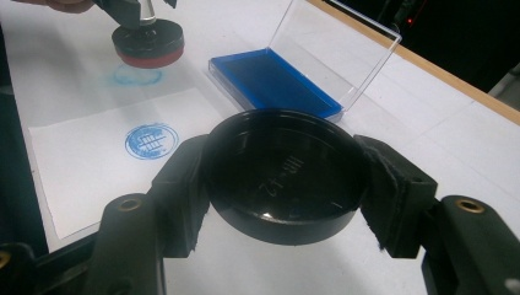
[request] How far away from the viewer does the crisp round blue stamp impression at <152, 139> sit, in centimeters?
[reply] approximately 22.7 centimeters
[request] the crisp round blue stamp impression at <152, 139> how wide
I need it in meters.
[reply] approximately 0.042 meters
